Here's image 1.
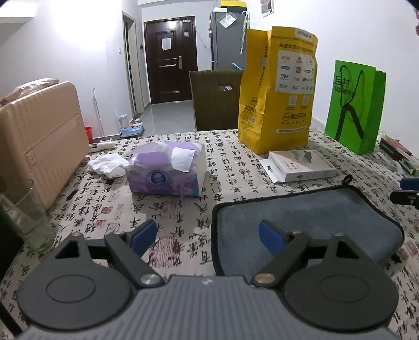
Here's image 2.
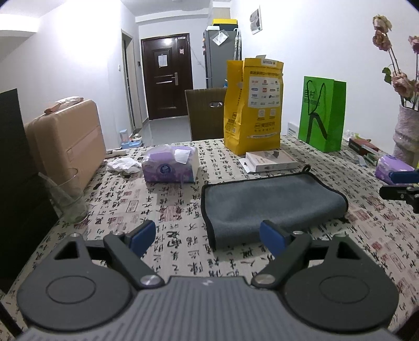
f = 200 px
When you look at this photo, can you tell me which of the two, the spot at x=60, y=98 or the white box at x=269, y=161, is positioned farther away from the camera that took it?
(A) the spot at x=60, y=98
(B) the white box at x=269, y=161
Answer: A
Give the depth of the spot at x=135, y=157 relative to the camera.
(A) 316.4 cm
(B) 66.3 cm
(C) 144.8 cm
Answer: B
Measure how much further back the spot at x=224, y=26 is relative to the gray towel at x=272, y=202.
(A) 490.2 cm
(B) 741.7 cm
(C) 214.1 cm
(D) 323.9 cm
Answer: C
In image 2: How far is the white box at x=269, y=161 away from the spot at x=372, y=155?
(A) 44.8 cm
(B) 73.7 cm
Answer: A
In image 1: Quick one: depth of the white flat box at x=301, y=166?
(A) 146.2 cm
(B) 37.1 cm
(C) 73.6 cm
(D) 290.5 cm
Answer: B
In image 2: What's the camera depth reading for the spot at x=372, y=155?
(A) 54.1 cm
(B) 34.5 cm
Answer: A
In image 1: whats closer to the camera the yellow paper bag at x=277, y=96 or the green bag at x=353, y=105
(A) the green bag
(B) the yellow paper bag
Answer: B
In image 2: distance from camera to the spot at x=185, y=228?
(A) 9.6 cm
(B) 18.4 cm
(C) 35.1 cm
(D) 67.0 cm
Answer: C
